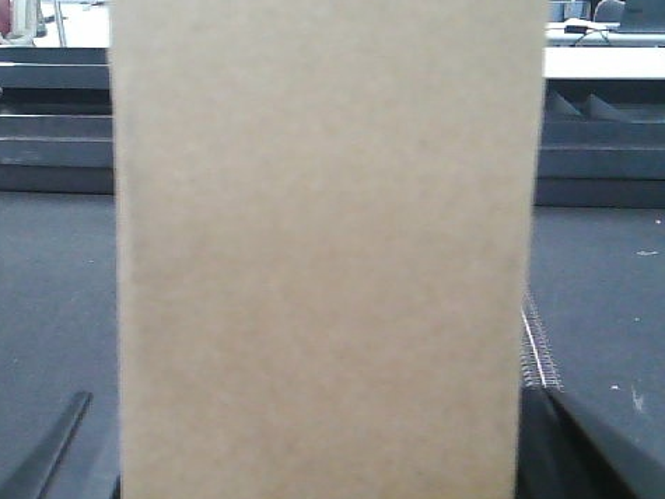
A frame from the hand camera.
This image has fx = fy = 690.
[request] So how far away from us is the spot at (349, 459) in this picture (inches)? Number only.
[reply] 3.4
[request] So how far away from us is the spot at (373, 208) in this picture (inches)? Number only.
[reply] 3.2
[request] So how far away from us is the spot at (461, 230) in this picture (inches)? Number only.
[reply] 3.2
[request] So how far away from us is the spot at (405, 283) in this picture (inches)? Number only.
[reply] 3.2
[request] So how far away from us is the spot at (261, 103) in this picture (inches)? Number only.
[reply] 3.1
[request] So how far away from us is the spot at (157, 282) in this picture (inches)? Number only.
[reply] 3.2
